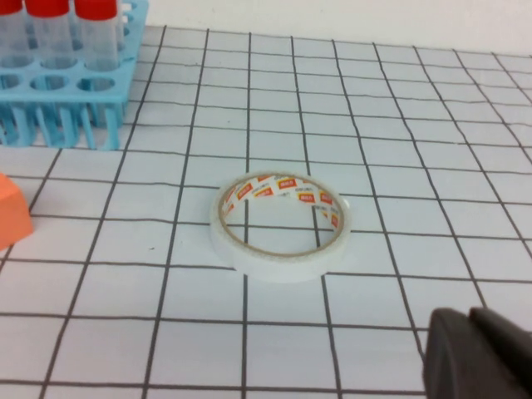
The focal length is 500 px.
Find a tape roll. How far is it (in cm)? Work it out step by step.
Pixel: (255, 262)
Edges: (210, 226), (350, 226)
Apparent size = 350 - 210 = 140 px
True size ≈ 9.8 cm
Distance from the camera = focal length * true size / apparent size = 500 * 9.8 / 140 = 35.0 cm
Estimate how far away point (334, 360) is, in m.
0.291
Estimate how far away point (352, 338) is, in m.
0.303
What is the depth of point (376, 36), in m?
0.640
